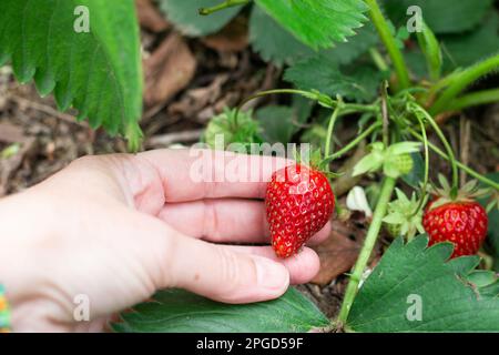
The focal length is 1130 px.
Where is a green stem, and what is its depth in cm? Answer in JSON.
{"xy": [367, 247], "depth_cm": 48.1}
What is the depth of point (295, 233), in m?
0.471
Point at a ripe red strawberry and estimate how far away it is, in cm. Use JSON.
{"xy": [297, 206], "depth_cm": 46.6}
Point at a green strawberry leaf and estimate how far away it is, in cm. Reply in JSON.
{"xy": [222, 314], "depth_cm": 45.3}
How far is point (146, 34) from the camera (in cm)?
64.9
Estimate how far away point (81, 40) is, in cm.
46.3
